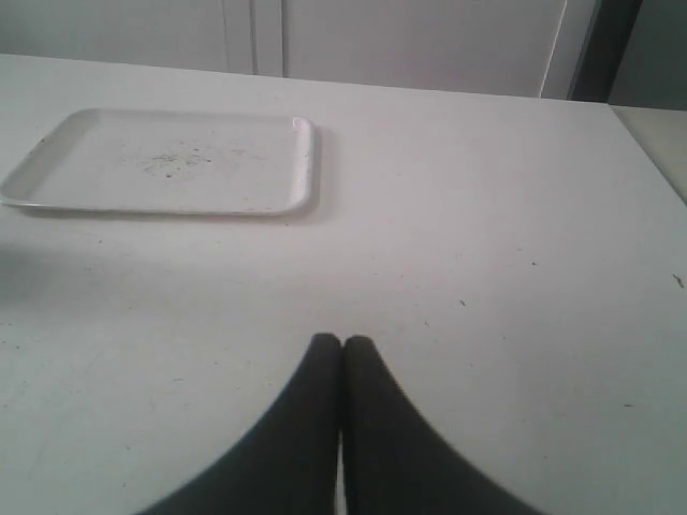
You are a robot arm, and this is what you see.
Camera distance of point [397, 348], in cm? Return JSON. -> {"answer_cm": 33.0}
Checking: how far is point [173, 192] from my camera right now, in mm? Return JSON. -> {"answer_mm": 460}
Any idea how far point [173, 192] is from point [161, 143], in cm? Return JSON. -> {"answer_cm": 9.9}
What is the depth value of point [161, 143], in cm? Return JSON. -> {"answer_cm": 53.4}
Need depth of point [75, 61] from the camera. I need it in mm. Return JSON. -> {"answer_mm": 721}
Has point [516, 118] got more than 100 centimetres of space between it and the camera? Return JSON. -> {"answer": false}
